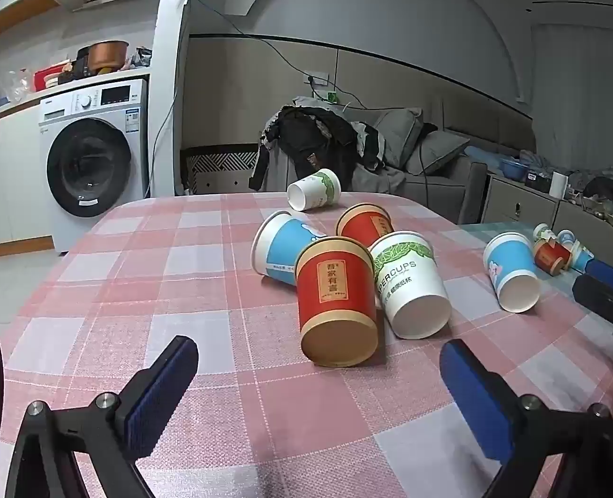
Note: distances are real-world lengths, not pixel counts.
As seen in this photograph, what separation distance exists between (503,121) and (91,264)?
3.509m

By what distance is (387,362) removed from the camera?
0.801 feet

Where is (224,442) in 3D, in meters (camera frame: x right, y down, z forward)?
(-0.057, 0.130, 0.159)

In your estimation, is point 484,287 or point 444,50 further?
point 444,50

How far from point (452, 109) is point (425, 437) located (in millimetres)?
2798

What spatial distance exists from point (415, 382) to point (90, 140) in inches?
69.60

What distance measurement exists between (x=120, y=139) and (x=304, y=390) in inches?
63.26

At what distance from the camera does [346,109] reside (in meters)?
1.989

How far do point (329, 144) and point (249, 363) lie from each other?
133.2 centimetres

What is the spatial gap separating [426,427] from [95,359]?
0.968ft

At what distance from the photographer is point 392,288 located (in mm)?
256

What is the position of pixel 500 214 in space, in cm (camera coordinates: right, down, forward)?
(129.9, -24.4, 163.6)

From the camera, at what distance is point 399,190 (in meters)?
1.655

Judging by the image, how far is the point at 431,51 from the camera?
1957 mm

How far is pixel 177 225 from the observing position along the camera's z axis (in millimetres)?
512

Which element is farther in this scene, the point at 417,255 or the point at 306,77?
the point at 306,77

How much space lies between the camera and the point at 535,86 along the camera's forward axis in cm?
240.2

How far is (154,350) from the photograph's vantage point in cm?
23.4

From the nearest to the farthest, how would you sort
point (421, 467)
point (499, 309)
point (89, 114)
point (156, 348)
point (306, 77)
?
point (421, 467), point (156, 348), point (499, 309), point (89, 114), point (306, 77)

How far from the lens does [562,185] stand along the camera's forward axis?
1126 millimetres

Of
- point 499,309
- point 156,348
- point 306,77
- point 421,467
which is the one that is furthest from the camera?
point 306,77

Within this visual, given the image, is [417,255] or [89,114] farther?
[89,114]

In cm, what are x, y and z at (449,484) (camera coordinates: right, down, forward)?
(9.5, 15.8, 12.9)
